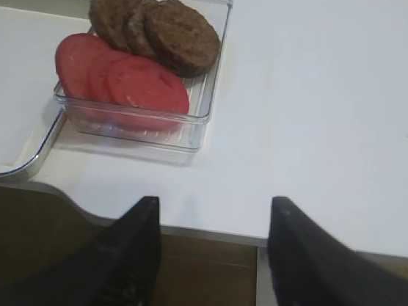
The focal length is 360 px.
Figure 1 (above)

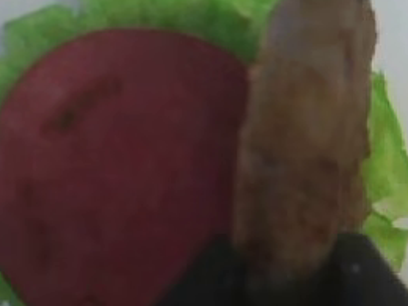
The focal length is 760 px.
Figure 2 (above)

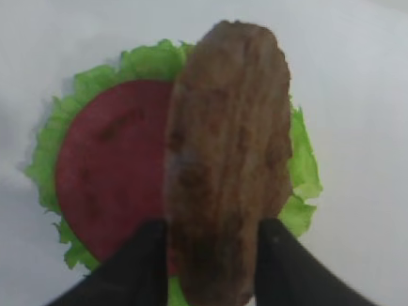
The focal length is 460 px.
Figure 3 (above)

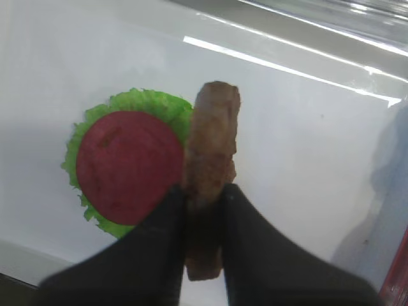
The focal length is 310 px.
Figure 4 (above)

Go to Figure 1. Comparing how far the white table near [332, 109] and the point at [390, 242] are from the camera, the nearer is the point at [390, 242].
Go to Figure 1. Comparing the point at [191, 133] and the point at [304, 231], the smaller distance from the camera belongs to the point at [304, 231].
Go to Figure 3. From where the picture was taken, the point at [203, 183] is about 10.4 cm away.
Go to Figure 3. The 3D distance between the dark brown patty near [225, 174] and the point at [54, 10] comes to 14.5 cm.
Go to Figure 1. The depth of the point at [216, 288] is 104.0 cm.
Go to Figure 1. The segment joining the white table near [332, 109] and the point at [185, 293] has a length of 80.9 cm.
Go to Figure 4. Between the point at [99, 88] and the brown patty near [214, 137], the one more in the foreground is the brown patty near [214, 137].
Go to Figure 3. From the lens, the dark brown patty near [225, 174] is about 10.5 cm away.
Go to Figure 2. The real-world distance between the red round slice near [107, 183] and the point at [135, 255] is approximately 1.9 cm.
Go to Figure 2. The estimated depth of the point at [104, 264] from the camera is 19.2 cm.
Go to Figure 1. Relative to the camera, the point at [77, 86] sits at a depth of 31.1 cm.
